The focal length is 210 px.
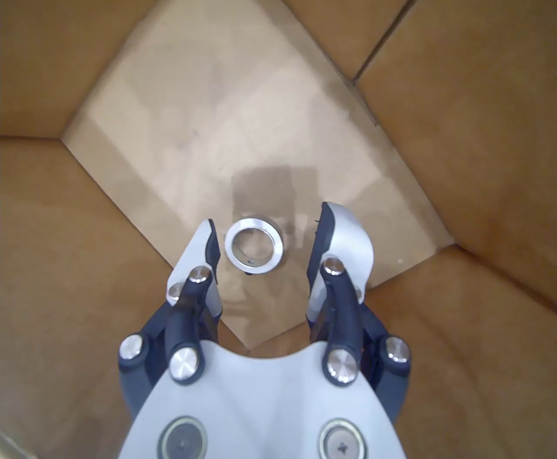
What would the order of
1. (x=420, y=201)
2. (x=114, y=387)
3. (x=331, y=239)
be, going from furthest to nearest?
(x=420, y=201), (x=114, y=387), (x=331, y=239)

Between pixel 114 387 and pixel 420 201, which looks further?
pixel 420 201

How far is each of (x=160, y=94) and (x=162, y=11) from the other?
59 mm

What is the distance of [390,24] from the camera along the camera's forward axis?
0.07 meters

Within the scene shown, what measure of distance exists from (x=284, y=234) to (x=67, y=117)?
21.6 centimetres

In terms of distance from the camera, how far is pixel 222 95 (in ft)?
0.51

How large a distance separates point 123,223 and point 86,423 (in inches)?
5.85

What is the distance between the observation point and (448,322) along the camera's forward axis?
0.12 m

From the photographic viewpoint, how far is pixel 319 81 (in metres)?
0.14

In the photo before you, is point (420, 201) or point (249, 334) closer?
point (420, 201)

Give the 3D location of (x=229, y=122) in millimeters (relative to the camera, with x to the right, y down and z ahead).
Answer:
(-33, -76, 160)

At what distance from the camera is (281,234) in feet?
0.57

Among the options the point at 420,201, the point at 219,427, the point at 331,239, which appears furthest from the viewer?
the point at 420,201

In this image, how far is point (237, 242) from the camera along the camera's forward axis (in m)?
0.19

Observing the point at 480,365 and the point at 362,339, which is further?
the point at 480,365

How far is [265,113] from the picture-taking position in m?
0.15

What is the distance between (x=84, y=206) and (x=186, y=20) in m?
0.17

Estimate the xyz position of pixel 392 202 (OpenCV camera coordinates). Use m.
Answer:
(0.095, -0.013, 0.159)

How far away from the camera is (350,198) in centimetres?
16.2

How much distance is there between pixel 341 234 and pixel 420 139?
0.251ft

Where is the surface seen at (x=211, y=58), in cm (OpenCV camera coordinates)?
(-4.5, -12.1, 14.9)

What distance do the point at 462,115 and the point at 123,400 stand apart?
225 mm

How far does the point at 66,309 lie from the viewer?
0.12 meters
